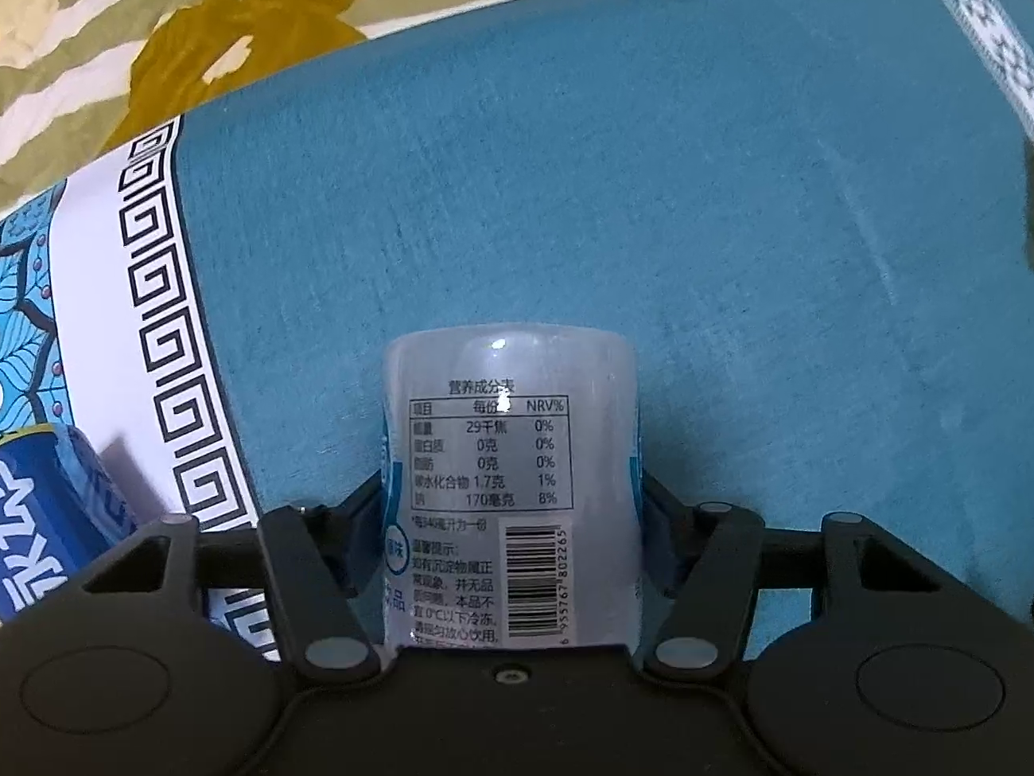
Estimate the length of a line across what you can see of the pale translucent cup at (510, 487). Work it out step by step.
Actual size: about 5.2 cm
Edge pixels: (385, 488), (641, 486)
Apparent size = sqrt((641 - 385)^2 + (488 - 486)^2) = 256 px
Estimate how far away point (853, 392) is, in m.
0.18
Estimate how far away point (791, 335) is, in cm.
18.2
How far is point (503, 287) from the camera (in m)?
0.18
